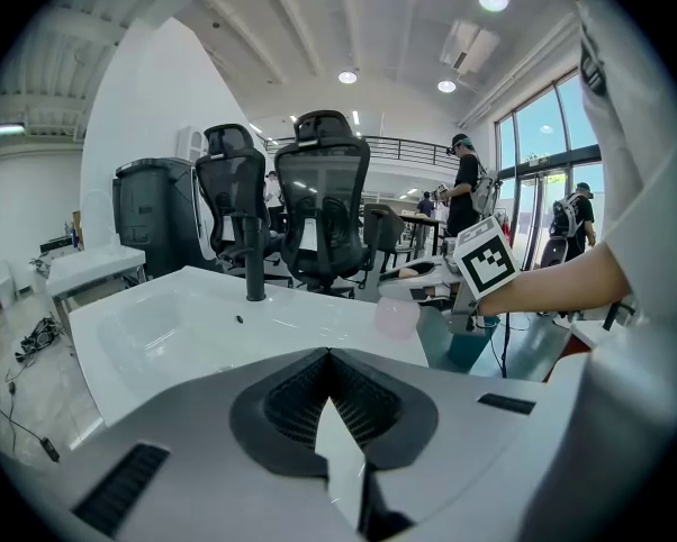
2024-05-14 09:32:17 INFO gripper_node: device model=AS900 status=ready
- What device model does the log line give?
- AS900
- I'd like to know which is nearer the camera: the point at [240, 116] or the point at [345, 187].
- The point at [345, 187]
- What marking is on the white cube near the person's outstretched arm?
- It has a black and white square marker pattern, like a blocky code.
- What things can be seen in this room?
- There is a white sink, a black faucet, two office chairs, a large dark bin, a white cube with a marker, and several people.
- Is the point at [217, 220] set back farther from the camera than the point at pixel [397, 315]? (yes/no)
- Yes
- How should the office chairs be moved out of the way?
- Roll them gently by the backrest.
- What distance separates the point at [400, 282] from the camera?
- 0.240 meters
